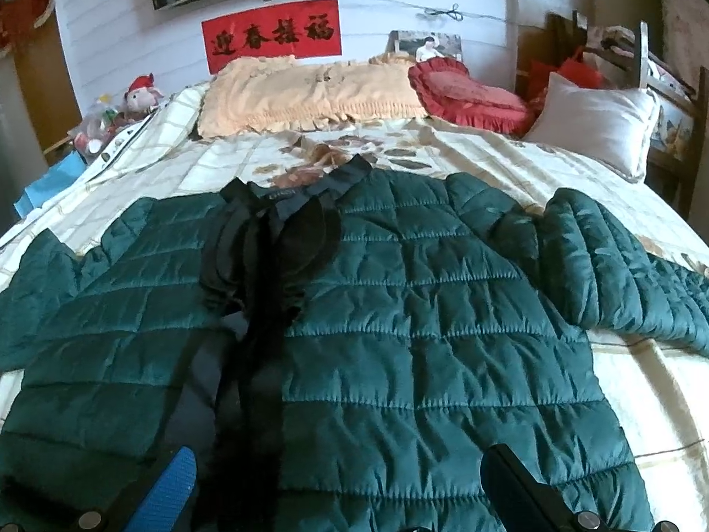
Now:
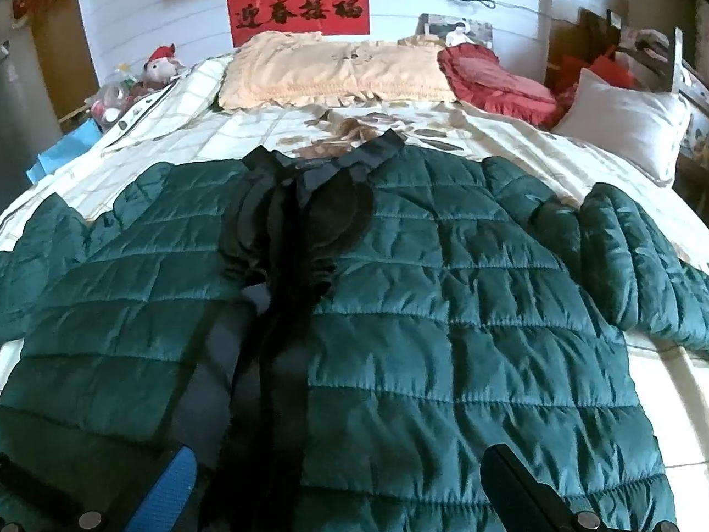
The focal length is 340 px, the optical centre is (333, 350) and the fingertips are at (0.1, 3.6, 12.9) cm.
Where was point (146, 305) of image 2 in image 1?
[137, 336]
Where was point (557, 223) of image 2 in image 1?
[515, 234]
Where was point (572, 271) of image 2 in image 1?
[531, 277]
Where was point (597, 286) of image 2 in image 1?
[555, 289]
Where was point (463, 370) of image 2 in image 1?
[422, 379]
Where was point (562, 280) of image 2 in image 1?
[521, 287]
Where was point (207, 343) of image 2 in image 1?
[192, 368]
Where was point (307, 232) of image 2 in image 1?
[280, 260]
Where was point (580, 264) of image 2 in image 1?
[539, 270]
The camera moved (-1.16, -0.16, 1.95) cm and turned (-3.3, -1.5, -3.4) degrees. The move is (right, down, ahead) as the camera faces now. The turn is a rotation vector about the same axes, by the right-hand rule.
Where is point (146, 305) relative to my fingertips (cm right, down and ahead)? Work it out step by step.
Match in image 1: (137, 336)
Lens distortion: too large to triangulate
Depth by eye ~ 19.4 cm
Right of the camera ~ -12.0 cm
Down from the camera ~ -2.9 cm
From the fingertips = (right, down, depth) - fingertips = (-12.0, -2.9, 19.4) - (0.1, 3.6, 12.9) = (-12.1, -6.5, 6.5) cm
Between the fingers? no
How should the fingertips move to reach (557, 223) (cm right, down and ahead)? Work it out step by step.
Match in image 1: (515, 234)
Lens distortion: too large to triangulate
Depth by eye ~ 19.7 cm
Right of the camera ~ 16.4 cm
Down from the camera ~ -9.3 cm
From the fingertips = (right, down, depth) - fingertips = (16.4, -9.3, 19.7) - (0.1, 3.6, 12.9) = (16.3, -12.9, 6.8) cm
Between the fingers? no
